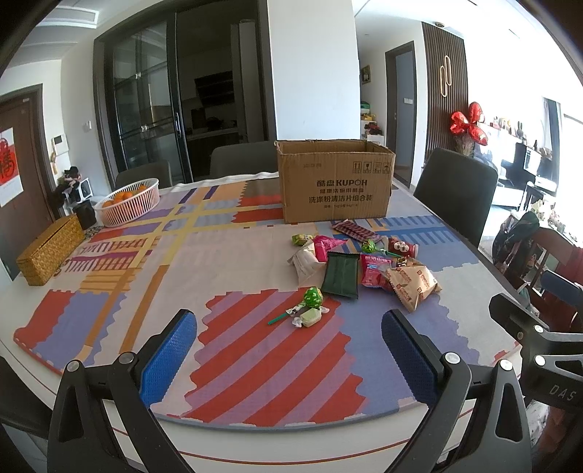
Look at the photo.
[request] depth of the surface at (159,135)
(in centimeters) A rough figure will do. Reply in plain English.
[reply] Close to 145 cm.
[request] Let me know the depth of the surface at (146,380). (in centimeters) A rough figure will do. Reply in plain English.
[reply] Close to 6 cm.
[request] Next, the distance between the surface at (146,380) and the surface at (159,135). (in centimeters) A rough figure will do. Reply in plain English.
[reply] About 198 cm, straight-line.
[request] Looking at this photo, what's the depth of the surface at (305,134)? (in centimeters) A rough figure will do. Reply in plain English.
[reply] It's roughly 142 cm from the lens.
